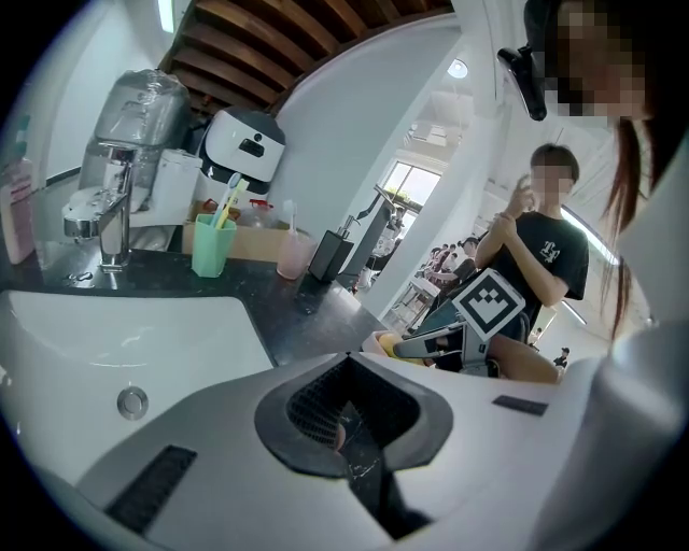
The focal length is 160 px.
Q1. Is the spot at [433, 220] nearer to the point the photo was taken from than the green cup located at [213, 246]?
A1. No.

